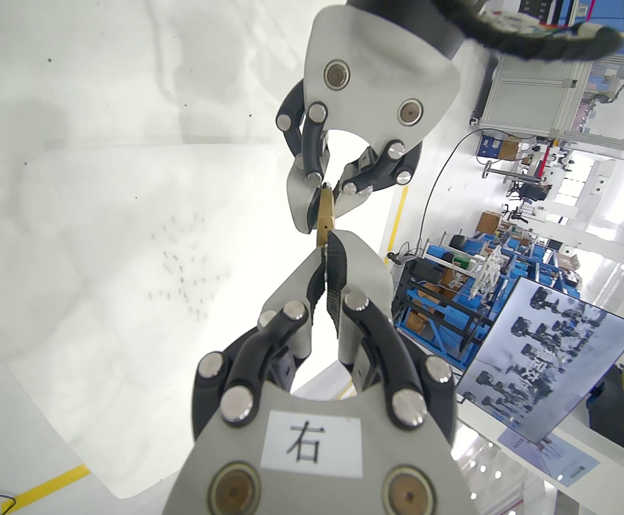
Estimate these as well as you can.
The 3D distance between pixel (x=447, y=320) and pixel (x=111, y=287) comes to 310 cm.
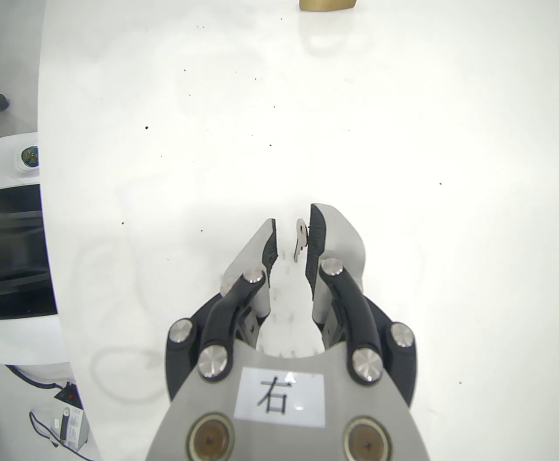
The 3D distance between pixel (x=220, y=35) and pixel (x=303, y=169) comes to 13 cm.
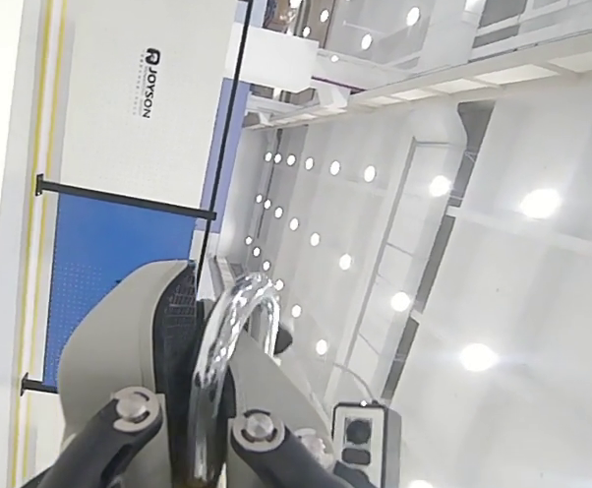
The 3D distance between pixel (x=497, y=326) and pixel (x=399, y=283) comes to 223 cm.
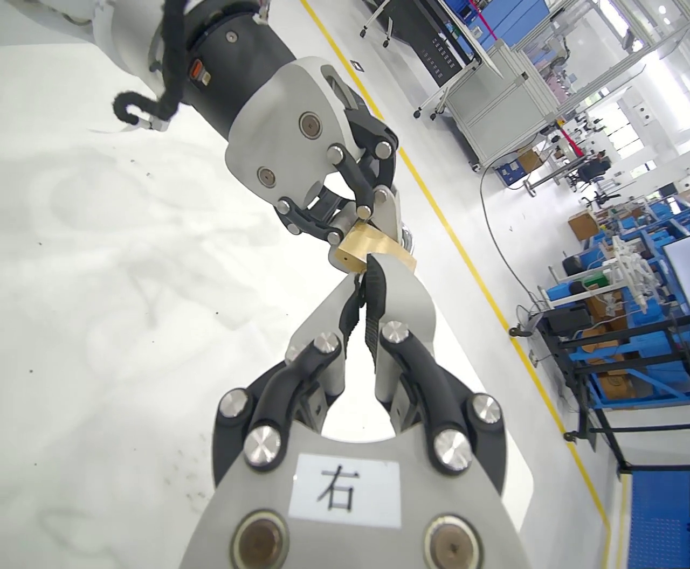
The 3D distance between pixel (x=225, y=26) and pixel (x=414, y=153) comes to 252 cm.
